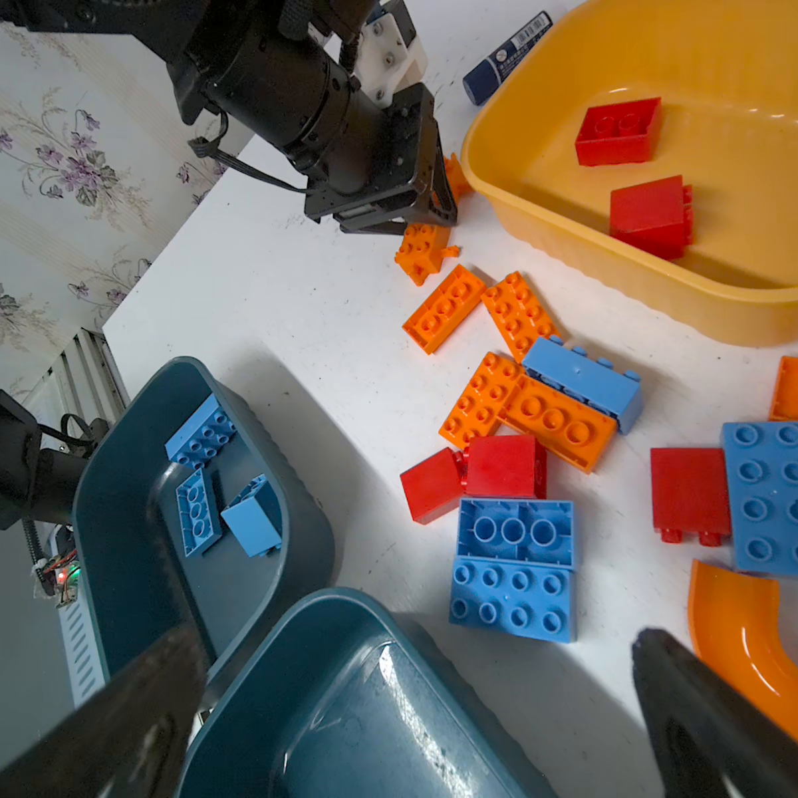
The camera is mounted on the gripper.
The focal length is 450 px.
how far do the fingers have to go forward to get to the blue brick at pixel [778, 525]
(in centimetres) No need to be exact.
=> Approximately 9 cm.
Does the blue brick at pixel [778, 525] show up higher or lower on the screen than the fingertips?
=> Higher.
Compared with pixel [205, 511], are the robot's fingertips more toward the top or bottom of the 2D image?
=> Bottom.
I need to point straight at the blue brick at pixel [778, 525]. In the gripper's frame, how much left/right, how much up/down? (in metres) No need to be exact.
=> Right by 0.16 m; down by 0.05 m.
